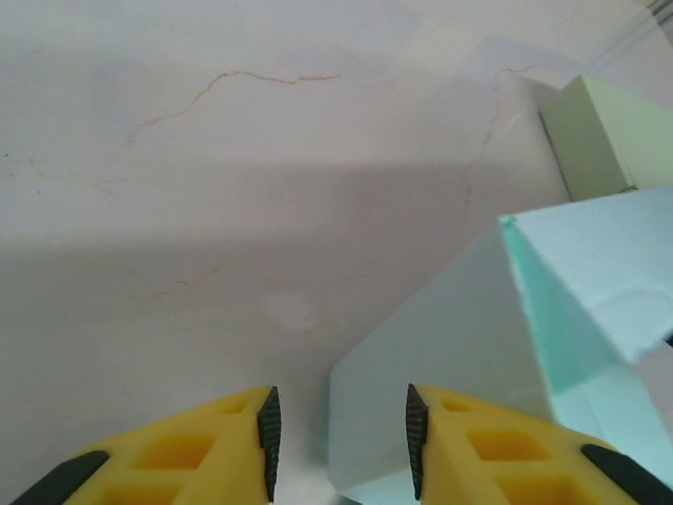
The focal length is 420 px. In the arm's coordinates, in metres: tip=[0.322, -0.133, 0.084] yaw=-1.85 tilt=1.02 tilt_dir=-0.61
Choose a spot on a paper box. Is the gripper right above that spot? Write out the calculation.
Paper box: at (533, 325)
Where the gripper would land: (253, 429)
Error right in the picture ≈ 0.027 m
Error up in the picture ≈ 0.013 m
Picture right, in the arm's axes = (cos(yaw), sin(yaw)) = (cos(-1.85), sin(-1.85)) = (-0.276, -0.961)
Picture up, in the arm's axes = (-sin(yaw), cos(yaw)) = (0.961, -0.276)
Move = error right · picture right + error up · picture up = 0.027 · (-0.276, -0.961) + 0.013 · (0.961, -0.276) = (0.005, -0.030) m
Goal = tip + move = (0.322, -0.133) + (0.005, -0.030) = (0.327, -0.163) m
Length of the move = √(0.005² + (-0.030)²) = 0.030 m
Lined up (within 0.02 m)? 0.030 ≥ 0.02, so no
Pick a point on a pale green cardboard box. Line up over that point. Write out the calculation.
Pale green cardboard box: at (608, 134)
Where the gripper would land: (253, 429)
Error right in the picture ≈ 0.224 m
Error up in the picture ≈ 0.195 m
Picture right, in the arm's axes = (cos(yaw), sin(yaw)) = (cos(-1.85), sin(-1.85)) = (-0.276, -0.961)
Picture up, in the arm's axes = (-sin(yaw), cos(yaw)) = (0.961, -0.276)
Move = error right · picture right + error up · picture up = 0.224 · (-0.276, -0.961) + 0.195 · (0.961, -0.276) = (0.126, -0.269) m
Goal = tip + move = (0.322, -0.133) + (0.126, -0.269) = (0.448, -0.402) m
Length of the move = √(0.126² + (-0.269)²) = 0.297 m
Lined up to begin with (within 0.02 m)? 0.297 ≥ 0.02, so no
